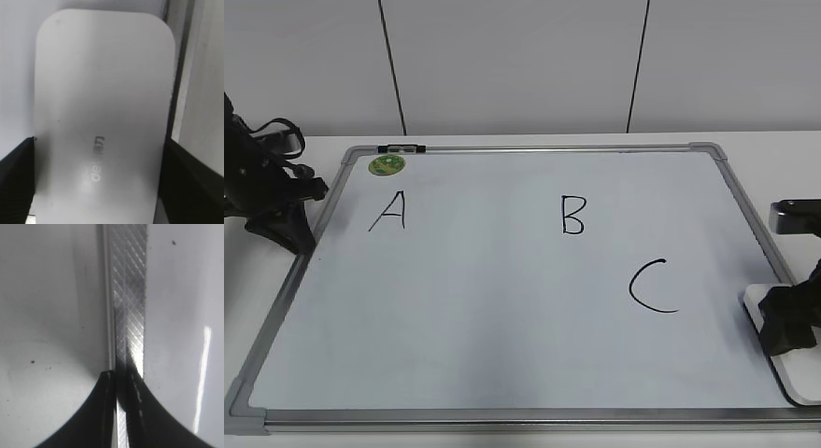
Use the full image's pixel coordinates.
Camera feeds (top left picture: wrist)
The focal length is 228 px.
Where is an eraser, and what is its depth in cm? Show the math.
Position in the image: (102, 93)
Edges: (34, 110), (168, 114)
Size in pixels = √((168 − 34)² + (114 − 110)²) = 134 px
True size ≈ 6.1 cm
Distance from the camera = focal length × true size / size in pixels = 228 × 6.1 / 134 = 10.4 cm
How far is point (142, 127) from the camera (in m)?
0.104
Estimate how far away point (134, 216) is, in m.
0.113
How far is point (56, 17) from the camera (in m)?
0.099
